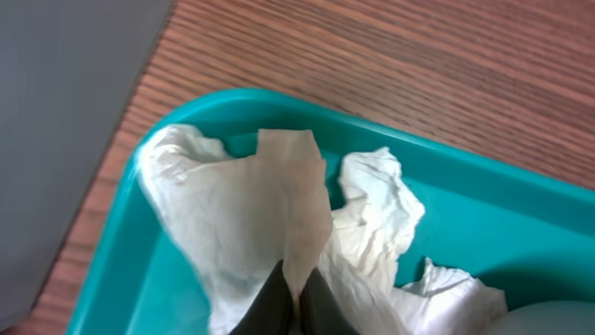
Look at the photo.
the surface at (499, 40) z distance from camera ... 0.132 m.
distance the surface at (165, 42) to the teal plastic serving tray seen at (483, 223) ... 0.157 m.
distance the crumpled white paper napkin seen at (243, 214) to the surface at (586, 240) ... 0.139 m.
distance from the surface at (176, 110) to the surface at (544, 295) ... 0.164 m.
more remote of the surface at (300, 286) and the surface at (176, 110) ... The surface at (176, 110).
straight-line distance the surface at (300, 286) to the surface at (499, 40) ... 0.136 m.
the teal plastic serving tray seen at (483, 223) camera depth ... 0.124 m.
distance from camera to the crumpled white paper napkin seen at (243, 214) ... 0.110 m.
